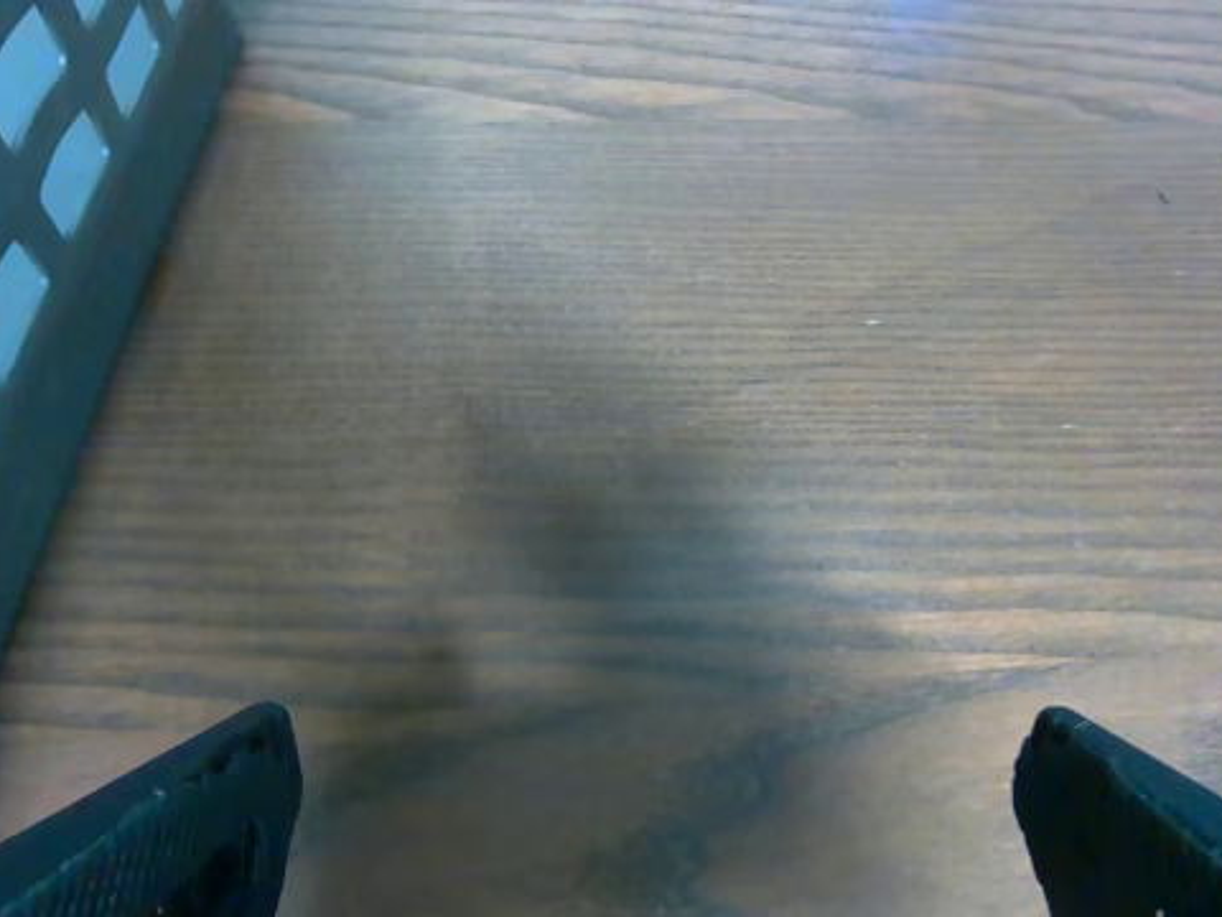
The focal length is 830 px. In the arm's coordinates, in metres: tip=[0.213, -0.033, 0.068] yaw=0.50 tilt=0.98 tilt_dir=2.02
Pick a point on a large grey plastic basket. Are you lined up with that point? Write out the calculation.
Large grey plastic basket: at (21, 105)
Going straight down, the gripper lands at: (614, 827)
Offset right in the picture: about -0.113 m
Offset up in the picture: about 0.108 m
Picture right, in the arm's axes = (cos(yaw), sin(yaw)) = (cos(0.50), sin(0.50)) = (0.878, 0.479)
Picture up, in the arm's axes = (-sin(yaw), cos(yaw)) = (-0.479, 0.878)
Move = offset right * picture right + offset up * picture up = -0.113 * (0.878, 0.479) + 0.108 * (-0.479, 0.878) = (-0.151, 0.041) m
New position = tip + move = (0.213, -0.033) + (-0.151, 0.041) = (0.062, 0.008) m
Distance to move = sqrt((-0.151)^2 + 0.041^2) = 0.156 m
Lined up (within 0.02 m)? 0.156 >= 0.02, so no
